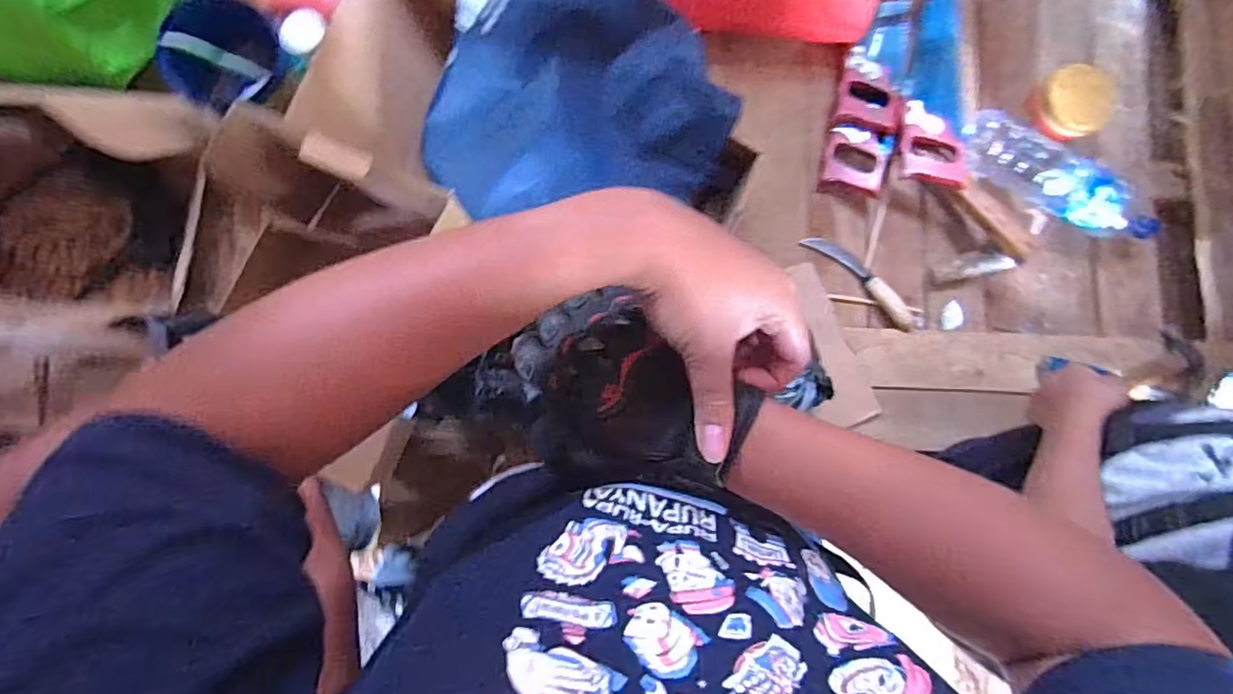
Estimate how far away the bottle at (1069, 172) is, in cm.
88.4
